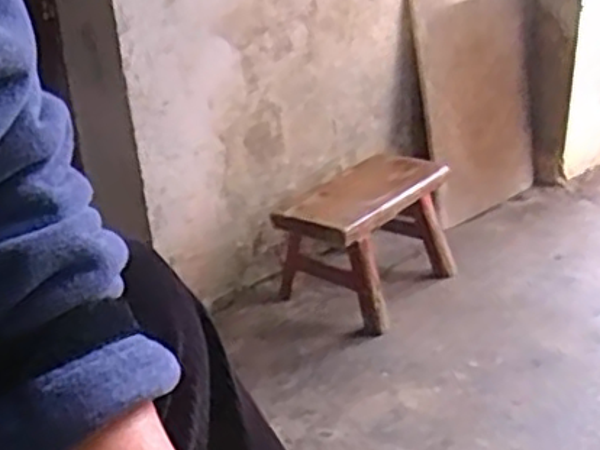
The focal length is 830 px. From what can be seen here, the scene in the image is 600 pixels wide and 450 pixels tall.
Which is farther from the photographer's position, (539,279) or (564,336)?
(539,279)

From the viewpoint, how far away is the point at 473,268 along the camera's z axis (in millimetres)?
1335

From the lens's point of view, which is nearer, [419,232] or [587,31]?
[419,232]

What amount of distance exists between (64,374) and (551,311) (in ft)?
3.26

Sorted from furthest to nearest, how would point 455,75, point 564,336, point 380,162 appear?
point 455,75 → point 380,162 → point 564,336

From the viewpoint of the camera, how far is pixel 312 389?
1073mm

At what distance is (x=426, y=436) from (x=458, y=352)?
16.7 cm

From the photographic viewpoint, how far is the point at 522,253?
1.37m

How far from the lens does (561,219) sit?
4.967 ft

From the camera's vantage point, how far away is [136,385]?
1.057ft

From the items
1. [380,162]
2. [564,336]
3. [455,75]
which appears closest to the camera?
[564,336]

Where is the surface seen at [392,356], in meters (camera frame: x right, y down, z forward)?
(0.127, 0.182, 1.130)

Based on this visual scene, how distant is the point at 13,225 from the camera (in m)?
0.32

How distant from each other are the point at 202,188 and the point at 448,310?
39.6 cm

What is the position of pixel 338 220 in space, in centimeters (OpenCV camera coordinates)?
(5.2, -0.4, 112.6)

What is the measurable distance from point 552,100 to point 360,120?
16.48 inches

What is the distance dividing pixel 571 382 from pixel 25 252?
90.4 cm

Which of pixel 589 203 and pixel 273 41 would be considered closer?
pixel 273 41

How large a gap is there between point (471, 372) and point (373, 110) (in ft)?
1.62

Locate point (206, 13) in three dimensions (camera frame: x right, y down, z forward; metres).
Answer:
(-0.121, -0.273, 1.118)

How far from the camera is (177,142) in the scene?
1.14 meters

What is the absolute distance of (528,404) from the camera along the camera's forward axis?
3.373 feet

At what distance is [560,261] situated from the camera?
53.17 inches
